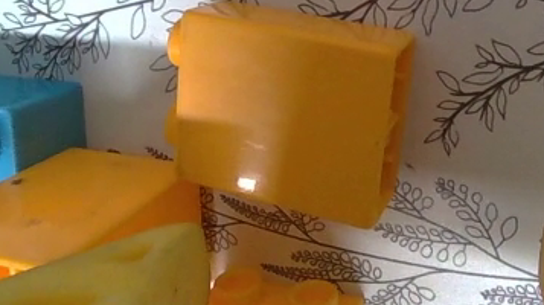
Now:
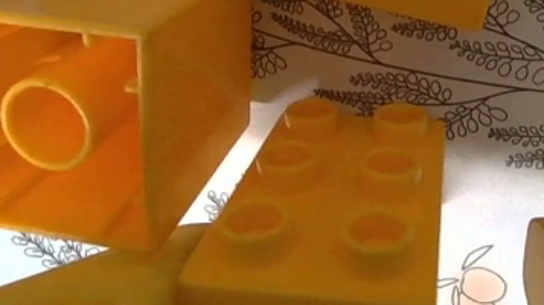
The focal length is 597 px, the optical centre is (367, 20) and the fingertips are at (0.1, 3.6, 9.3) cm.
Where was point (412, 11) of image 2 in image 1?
[313, 210]
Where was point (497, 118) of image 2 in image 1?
[426, 297]
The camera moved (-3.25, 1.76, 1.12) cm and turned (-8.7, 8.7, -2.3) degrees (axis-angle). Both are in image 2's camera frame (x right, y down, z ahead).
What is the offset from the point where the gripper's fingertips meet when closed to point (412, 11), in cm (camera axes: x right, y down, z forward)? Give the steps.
Same point in image 1: (313, 210)
Lens distortion: small
Without the rotation = (313, 210) rotated by (8.7, -8.7, 2.3) degrees = (217, 113)
Shift in x = 217 − 412 = -195 px
Pixels from centre = 217 − 367 = -150 px
Depth = (focal length × move right − pixels from centre × move ahead) ÷ shift = (597 × (-3.25) − (-150) × 1.12) ÷ (-195) = (-1940.25 − (-168)) ÷ (-195) = -1772.25 ÷ (-195) = 9.1 cm
Right of the camera = (x − centre x) × depth ÷ focal length = (412 − 367) × 9.1 ÷ 597 = 0.7 cm
Down from the camera = (y − centre y) × depth ÷ focal length = (11 − 20) × 9.1 ÷ 597 = -0.1 cm
Offset = (right, down, depth) − fingertips = (0.7, -0.1, 9.1) − (0.1, 3.6, 9.3) = (0.6, -3.7, -0.2) cm
Between the fingers? no
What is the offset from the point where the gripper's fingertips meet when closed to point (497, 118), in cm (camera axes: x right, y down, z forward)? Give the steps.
Same point in image 1: (426, 297)
Lens distortion: small
Without the rotation = (426, 297) rotated by (8.7, -8.7, 2.3) degrees = (325, 193)
Shift in x = 325 − 497 = -172 px
Pixels from centre = 325 − 367 = -42 px
Depth = (focal length × move right − pixels from centre × move ahead) ÷ shift = (597 × (-3.25) − (-42) × 1.12) ÷ (-172) = (-1940.25 − (-47.04)) ÷ (-172) = -1893.21 ÷ (-172) = 11.0 cm
Right of the camera = (x − centre x) × depth ÷ focal length = (497 − 367) × 11.0 ÷ 597 = 2.4 cm
Down from the camera = (y − centre y) × depth ÷ focal length = (118 − 20) × 11.0 ÷ 597 = 1.8 cm
Offset = (right, down, depth) − fingertips = (2.4, 1.8, 11.0) − (0.1, 3.6, 9.3) = (2.3, -1.8, 1.7) cm
Between the fingers? no
